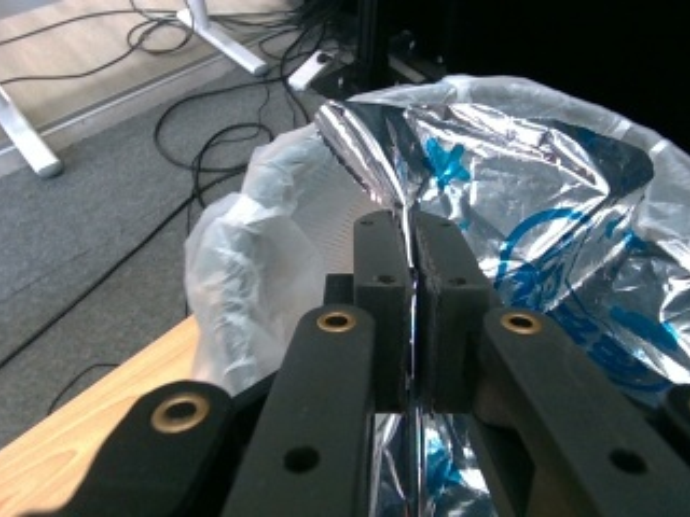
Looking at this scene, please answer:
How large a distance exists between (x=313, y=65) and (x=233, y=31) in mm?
402

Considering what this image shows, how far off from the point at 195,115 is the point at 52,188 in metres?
0.47

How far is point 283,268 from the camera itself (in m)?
0.19

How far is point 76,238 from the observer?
127.9 cm

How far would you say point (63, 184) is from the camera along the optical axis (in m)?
1.38

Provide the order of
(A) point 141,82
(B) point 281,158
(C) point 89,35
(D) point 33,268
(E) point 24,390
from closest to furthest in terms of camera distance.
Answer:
1. (B) point 281,158
2. (E) point 24,390
3. (D) point 33,268
4. (A) point 141,82
5. (C) point 89,35

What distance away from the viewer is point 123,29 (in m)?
1.81

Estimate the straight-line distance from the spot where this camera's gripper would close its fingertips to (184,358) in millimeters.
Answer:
379

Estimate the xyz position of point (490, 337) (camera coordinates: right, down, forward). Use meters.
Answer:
(0.023, 0.012, 0.072)

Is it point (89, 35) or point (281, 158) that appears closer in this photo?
point (281, 158)

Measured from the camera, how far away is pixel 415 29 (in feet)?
4.88

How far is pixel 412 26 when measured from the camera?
1.49m

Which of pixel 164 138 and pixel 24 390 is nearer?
pixel 24 390

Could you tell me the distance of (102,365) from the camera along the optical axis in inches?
42.79

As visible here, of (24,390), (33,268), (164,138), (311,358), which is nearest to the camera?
(311,358)

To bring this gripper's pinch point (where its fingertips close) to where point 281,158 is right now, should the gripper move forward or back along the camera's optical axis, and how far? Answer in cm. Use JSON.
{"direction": "forward", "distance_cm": 8.6}

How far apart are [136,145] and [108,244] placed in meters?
0.37

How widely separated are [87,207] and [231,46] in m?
0.80

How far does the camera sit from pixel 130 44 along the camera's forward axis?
1.76 metres

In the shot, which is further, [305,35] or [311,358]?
[305,35]

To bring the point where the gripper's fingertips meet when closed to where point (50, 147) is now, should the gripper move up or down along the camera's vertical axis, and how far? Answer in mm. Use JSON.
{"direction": "up", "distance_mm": 339}

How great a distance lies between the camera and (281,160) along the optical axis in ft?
0.65

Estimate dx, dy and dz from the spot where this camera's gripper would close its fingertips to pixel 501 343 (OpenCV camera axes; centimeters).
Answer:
(0.8, 1.1, -4.1)

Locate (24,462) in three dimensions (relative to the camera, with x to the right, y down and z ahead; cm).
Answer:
(-25.8, 16.5, 39.0)

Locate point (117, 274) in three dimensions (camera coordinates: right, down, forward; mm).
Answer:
(-575, 41, 1218)

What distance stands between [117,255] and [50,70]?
0.88m

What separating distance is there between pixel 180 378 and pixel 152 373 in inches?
0.99
